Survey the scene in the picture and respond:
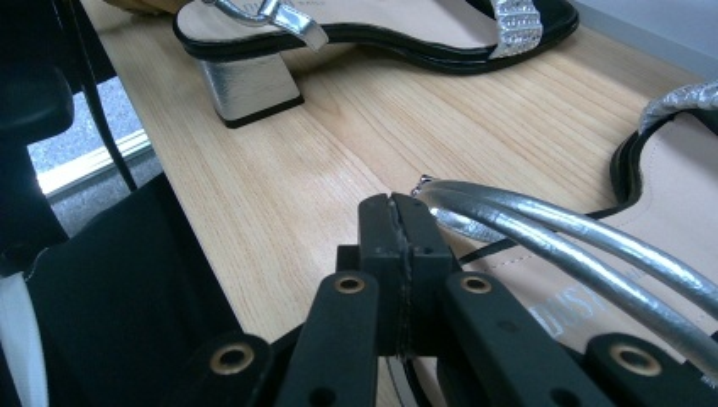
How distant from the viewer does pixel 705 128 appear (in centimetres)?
17.3

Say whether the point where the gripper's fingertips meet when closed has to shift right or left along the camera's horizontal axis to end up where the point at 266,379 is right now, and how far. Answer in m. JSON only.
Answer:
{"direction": "left", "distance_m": 0.022}

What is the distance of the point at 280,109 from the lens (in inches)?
8.55

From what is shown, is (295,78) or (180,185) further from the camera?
(295,78)

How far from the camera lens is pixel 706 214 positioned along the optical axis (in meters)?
0.146

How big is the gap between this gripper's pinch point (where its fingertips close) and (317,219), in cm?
6.8

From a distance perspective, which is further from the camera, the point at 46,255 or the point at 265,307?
the point at 46,255

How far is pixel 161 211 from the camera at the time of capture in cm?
28.1

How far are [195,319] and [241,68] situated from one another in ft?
0.506

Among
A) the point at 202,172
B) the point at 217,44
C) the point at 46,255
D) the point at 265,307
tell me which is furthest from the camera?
the point at 46,255

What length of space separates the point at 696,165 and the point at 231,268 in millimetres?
211

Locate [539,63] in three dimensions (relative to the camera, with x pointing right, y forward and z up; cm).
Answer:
(11.5, 23.2, 8.8)

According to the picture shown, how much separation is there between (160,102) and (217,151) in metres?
0.065

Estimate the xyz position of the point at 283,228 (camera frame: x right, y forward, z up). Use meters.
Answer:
(-0.035, 0.173, -0.012)

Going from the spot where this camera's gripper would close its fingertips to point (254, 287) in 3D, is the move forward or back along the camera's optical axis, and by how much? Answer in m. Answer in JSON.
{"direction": "forward", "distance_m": 0.044}

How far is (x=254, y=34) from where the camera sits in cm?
17.6

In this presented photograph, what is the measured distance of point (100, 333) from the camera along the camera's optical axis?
8.89 inches

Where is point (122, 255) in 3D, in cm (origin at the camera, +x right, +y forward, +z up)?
(-16.7, 25.9, -3.7)

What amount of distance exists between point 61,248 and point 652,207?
1.203 feet

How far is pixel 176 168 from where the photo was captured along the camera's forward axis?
0.648 feet

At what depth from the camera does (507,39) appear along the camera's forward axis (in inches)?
8.30

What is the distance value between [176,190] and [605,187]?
0.697 ft

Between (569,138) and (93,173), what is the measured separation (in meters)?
1.187

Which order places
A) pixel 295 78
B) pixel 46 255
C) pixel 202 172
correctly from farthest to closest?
pixel 46 255 > pixel 295 78 > pixel 202 172

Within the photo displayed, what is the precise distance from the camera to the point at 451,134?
20.1cm

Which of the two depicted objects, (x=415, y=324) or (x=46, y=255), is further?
(x=46, y=255)

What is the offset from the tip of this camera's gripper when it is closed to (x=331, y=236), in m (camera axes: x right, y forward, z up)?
(-0.021, 0.056, -0.009)
